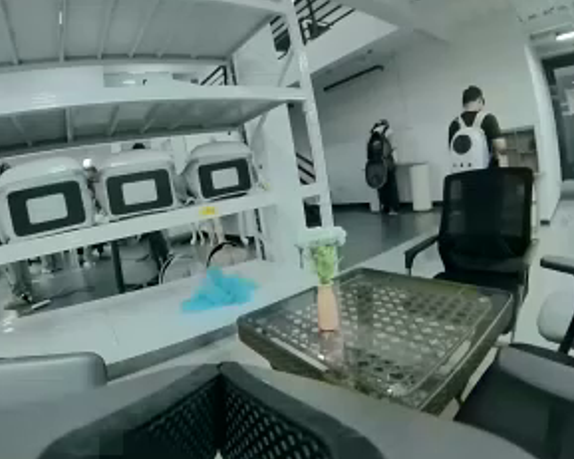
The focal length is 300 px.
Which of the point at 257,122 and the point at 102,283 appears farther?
the point at 102,283

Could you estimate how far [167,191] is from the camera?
1.033 m

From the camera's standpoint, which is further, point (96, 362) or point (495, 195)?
point (495, 195)

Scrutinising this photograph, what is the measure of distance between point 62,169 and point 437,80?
4826 mm

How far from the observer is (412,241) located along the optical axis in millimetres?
3039

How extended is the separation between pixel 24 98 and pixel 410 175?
4.769 meters

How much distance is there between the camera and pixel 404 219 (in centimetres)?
407.7

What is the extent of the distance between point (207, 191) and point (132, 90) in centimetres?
51.9

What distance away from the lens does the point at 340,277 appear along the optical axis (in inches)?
49.54

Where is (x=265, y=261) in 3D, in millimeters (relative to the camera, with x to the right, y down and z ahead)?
(-126, 189, 1782)

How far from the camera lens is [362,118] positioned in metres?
4.941

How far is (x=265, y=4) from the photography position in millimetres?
1147

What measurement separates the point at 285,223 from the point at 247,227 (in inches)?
88.91

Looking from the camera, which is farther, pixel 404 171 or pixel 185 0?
pixel 404 171

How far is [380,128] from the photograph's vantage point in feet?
14.855

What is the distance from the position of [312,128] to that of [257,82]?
625 millimetres

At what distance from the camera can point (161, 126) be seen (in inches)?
53.85

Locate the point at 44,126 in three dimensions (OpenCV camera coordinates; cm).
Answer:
(-92.0, -40.5, 88.8)

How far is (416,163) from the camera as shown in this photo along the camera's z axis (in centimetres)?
451.4

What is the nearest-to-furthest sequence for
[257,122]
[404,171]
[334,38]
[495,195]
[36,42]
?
[36,42] < [495,195] < [257,122] < [334,38] < [404,171]

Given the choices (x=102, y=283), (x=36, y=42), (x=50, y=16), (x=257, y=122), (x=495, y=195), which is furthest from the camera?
(x=102, y=283)

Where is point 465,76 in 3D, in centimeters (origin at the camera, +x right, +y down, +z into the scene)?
(257.6, -208.1, 378.3)

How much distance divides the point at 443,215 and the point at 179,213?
55.84 inches
